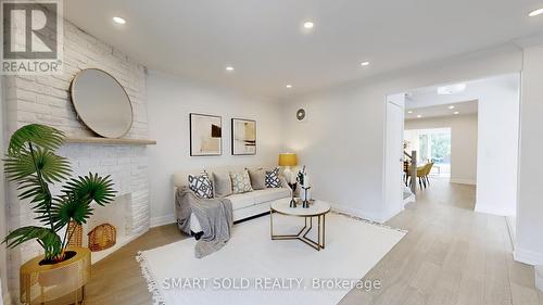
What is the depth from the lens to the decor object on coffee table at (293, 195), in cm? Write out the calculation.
Opposite edges: (293, 183), (293, 208)
Actual size across the line of sight: about 33.8 cm
Size in the image = 208 - 183 = 25 px
Focal length: about 220 px
Distance = focal length * actual size / size in the image = 220 * 33.8 / 25 = 297.4 cm
